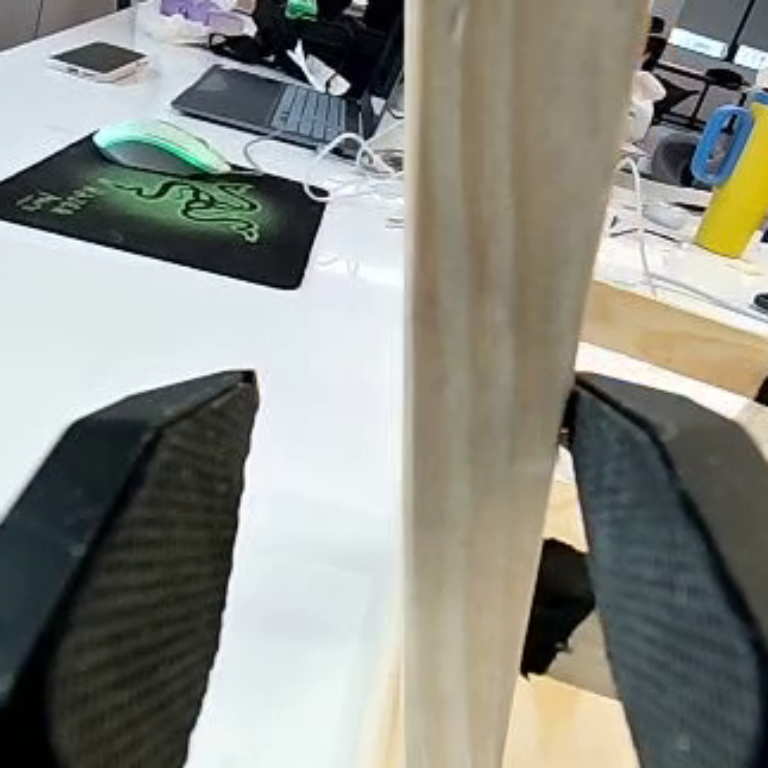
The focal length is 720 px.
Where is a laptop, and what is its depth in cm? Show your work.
Location: (293, 112)
Edges: (187, 90), (373, 130)
Size in the image = sqrt((373 - 187)**2 + (130 - 90)**2) = 190 px
Real size ~ 25.9 cm
Distance from the camera = focal length * real size / size in the image = 720 * 25.9 / 190 = 98.1 cm
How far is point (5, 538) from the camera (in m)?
0.06
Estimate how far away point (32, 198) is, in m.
0.55
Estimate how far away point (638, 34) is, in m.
0.08
